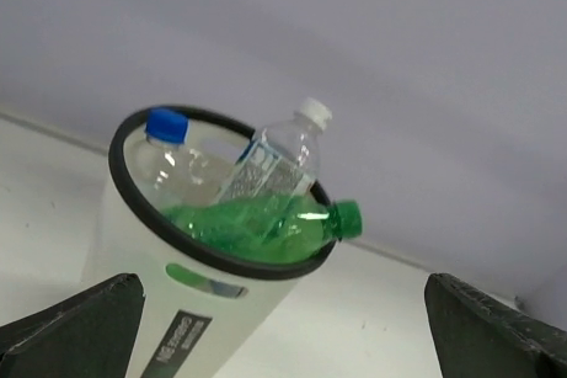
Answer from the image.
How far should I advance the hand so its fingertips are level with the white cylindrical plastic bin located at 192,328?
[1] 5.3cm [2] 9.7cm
[2] 9.7cm
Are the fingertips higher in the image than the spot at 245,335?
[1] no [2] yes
[2] yes
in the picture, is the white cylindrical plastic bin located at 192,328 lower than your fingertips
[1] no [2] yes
[2] yes
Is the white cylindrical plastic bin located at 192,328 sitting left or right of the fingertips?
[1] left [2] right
[1] left
